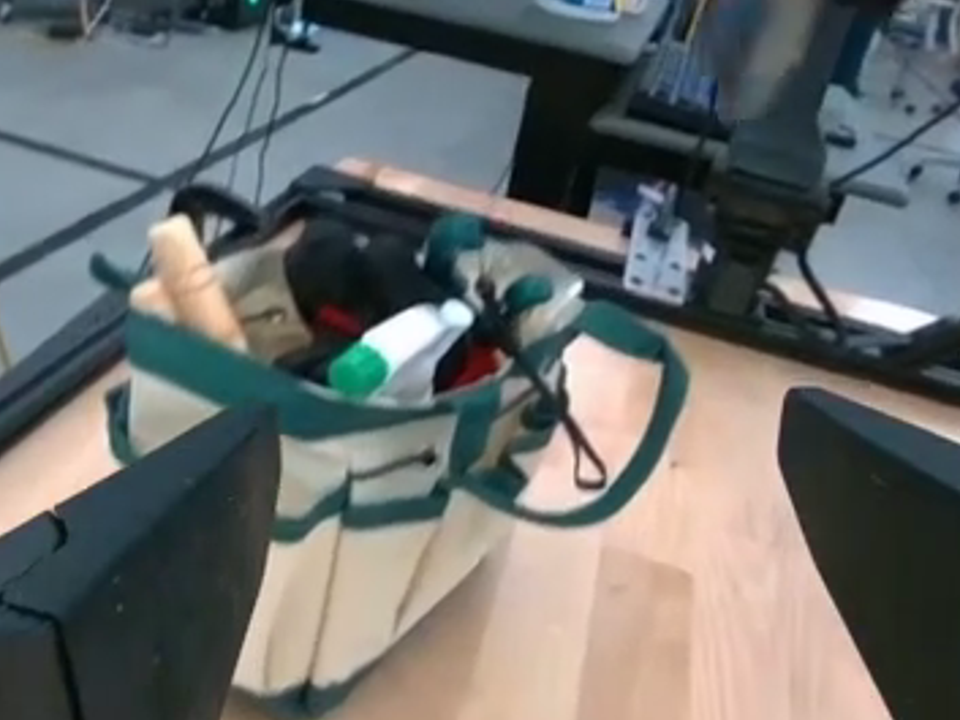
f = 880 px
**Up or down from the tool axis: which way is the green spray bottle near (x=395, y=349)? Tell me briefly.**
Move the gripper down.

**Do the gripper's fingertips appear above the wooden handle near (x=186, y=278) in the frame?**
No.

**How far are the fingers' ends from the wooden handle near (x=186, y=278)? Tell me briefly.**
roughly 234 mm

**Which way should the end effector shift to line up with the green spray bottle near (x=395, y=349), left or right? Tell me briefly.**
Going by the photo, left.

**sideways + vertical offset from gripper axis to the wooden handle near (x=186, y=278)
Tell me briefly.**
You'd move 104 mm left and 56 mm down.

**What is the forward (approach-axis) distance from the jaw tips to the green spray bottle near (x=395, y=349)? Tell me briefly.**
172 mm forward.

